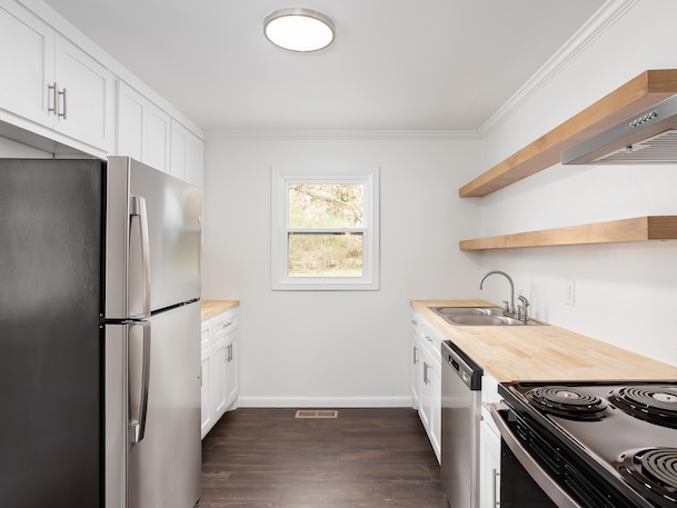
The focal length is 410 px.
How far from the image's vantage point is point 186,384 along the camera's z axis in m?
2.02

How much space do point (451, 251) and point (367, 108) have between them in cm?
147

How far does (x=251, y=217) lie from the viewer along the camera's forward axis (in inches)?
145

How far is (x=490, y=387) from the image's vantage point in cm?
159

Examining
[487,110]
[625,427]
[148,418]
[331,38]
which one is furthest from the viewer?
[487,110]

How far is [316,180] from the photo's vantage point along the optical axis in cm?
370

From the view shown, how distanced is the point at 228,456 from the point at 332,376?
1.19m

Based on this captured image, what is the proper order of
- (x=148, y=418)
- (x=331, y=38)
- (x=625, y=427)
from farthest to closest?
(x=331, y=38) > (x=148, y=418) > (x=625, y=427)

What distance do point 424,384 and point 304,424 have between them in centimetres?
104

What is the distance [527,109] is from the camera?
9.02 feet

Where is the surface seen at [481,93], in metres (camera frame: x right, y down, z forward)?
(0.98, -1.09, 2.82)

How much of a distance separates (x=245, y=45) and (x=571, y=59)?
172 cm

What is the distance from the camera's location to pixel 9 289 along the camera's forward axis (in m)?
1.46

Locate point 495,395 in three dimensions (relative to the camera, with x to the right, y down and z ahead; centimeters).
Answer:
(58, 53, 154)

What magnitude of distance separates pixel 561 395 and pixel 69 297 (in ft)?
5.51

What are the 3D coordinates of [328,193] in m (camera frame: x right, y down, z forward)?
(-0.09, -0.54, 3.75)

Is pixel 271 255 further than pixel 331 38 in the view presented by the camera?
Yes

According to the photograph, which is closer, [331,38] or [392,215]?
[331,38]

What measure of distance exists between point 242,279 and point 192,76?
1.76 m

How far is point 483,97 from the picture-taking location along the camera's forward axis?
2.88 metres

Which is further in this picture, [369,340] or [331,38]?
[369,340]

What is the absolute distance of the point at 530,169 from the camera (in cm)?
254

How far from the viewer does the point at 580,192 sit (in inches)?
86.3
